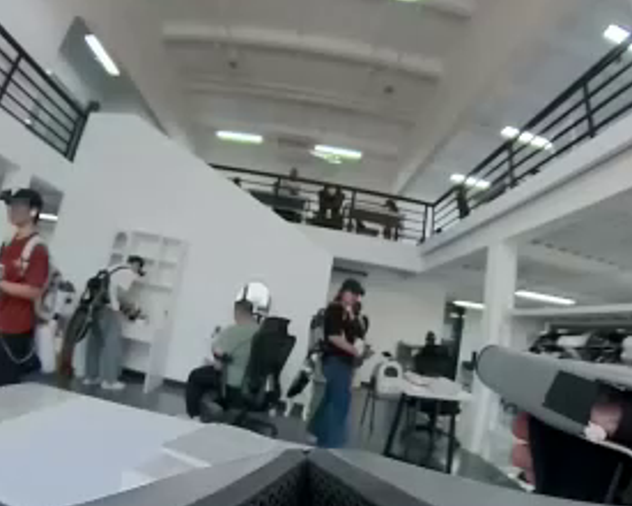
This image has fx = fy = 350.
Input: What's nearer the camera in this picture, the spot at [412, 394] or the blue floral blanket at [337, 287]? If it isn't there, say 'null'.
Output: null
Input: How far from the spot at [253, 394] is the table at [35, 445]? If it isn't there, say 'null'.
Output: Estimated: 2.18 m.
